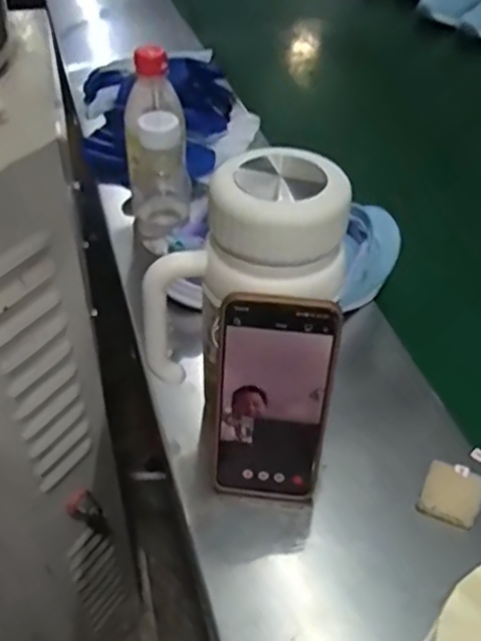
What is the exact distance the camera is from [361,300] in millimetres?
620

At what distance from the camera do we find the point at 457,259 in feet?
2.847

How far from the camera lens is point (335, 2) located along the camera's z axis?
1.536m

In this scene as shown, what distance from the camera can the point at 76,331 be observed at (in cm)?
61.1

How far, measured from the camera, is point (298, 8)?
1.569 m

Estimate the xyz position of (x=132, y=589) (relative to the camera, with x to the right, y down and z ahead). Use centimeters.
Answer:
(-17.8, 44.0, 99.2)

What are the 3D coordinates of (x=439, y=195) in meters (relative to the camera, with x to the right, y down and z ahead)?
(0.249, -0.153, 0.846)

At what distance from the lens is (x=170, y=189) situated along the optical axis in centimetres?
70.9

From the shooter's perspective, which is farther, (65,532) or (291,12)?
(291,12)

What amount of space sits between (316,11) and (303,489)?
1367 mm

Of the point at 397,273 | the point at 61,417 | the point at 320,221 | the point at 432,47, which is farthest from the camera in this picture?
the point at 432,47

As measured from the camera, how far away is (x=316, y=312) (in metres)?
0.402

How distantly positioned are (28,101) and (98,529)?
0.518 m

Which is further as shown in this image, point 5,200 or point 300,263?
point 5,200

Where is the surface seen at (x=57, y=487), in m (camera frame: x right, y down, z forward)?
(-0.202, 0.184, 0.681)

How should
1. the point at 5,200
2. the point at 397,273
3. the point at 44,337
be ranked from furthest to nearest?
the point at 397,273 → the point at 44,337 → the point at 5,200

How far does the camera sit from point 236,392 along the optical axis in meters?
0.433

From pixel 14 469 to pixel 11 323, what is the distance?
7.00 inches

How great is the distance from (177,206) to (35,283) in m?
0.207

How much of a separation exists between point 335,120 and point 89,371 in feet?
3.370

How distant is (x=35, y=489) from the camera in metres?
0.656

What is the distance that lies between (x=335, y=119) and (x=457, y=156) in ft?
2.316

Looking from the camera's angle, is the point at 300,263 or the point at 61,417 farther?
the point at 61,417
